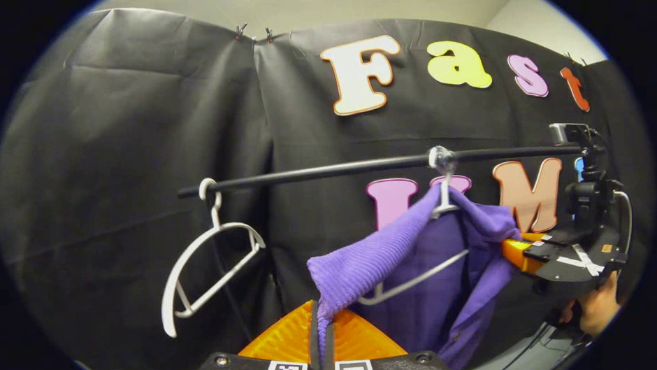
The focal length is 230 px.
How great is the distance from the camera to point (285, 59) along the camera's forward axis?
2.355 ft

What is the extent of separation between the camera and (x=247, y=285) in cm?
56.1

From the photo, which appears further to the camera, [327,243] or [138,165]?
[327,243]

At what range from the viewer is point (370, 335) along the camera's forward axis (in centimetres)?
8.6

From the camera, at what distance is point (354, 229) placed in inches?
25.65

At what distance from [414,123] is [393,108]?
3.12 inches

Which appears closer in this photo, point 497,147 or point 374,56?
point 497,147

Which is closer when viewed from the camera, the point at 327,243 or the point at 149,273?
the point at 149,273

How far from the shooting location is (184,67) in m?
0.442

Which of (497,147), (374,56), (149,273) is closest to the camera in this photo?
(149,273)

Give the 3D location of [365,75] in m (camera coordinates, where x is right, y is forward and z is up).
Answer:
(0.120, 0.623, 0.393)

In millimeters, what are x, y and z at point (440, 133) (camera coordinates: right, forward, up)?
(324, 574, 174)

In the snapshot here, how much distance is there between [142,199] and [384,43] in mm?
830

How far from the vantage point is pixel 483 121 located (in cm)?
53.2

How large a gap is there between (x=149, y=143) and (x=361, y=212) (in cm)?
59.9

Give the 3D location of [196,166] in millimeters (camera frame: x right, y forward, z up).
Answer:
(-317, 468, 54)

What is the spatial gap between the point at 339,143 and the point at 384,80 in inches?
10.70

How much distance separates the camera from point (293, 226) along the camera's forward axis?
652 mm

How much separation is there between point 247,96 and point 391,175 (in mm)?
544

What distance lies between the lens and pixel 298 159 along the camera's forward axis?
69.2cm

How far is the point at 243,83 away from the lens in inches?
25.49

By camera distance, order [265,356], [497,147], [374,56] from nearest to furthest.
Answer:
[265,356] → [497,147] → [374,56]

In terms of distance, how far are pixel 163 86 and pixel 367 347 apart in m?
0.643
